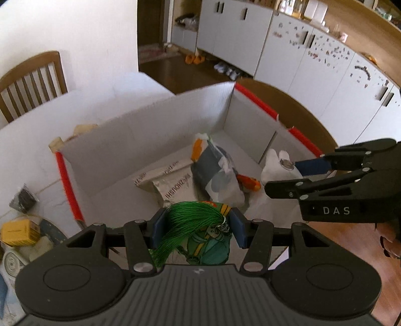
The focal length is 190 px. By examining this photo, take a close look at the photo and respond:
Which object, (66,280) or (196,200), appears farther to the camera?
(196,200)

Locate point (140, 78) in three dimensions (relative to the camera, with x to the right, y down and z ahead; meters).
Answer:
(-0.157, -0.243, 0.457)

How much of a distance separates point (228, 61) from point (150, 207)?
215.6 centimetres

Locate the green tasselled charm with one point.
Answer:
(201, 226)

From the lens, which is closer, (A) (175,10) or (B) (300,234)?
(B) (300,234)

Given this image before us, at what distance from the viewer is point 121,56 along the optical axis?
3.288 feet

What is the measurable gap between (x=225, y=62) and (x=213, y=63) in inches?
8.21

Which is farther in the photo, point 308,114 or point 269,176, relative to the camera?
point 308,114

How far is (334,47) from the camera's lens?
3.163 feet

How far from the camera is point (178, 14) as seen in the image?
213.2cm

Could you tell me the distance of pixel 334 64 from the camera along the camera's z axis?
1.05 m

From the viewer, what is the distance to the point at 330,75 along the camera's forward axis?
1.14 m

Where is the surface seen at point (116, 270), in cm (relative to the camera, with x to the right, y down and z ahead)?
(-2.9, 3.6, 5.5)

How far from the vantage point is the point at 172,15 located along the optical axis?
209.6cm

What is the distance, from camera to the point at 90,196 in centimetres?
24.3

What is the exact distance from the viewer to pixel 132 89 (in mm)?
421

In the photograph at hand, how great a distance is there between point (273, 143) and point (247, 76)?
6.422 ft

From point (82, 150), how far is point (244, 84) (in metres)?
0.46
